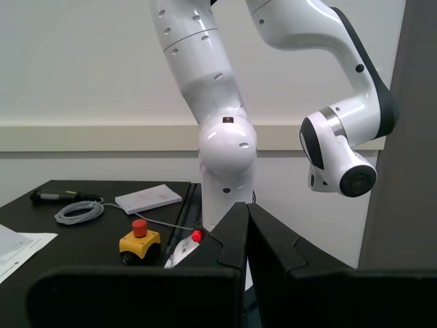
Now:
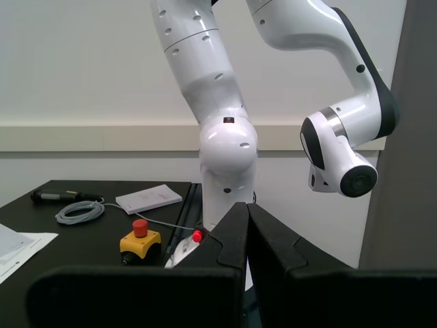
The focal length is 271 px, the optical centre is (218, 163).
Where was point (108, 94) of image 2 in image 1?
[127, 62]
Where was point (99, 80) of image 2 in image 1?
[119, 47]
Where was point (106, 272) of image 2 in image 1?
on the gripper
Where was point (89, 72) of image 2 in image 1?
[109, 39]
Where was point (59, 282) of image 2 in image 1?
on the gripper
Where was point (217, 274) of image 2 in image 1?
on the gripper
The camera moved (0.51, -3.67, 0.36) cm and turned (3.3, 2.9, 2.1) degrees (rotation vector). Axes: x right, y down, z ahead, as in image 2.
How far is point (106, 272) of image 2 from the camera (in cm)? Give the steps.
Match in image 1: it moves with the camera, so can't triangulate
Estimated depth ≈ 3.5 cm
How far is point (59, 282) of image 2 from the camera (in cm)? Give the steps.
Match in image 1: it moves with the camera, so can't triangulate
Estimated depth ≈ 3.5 cm
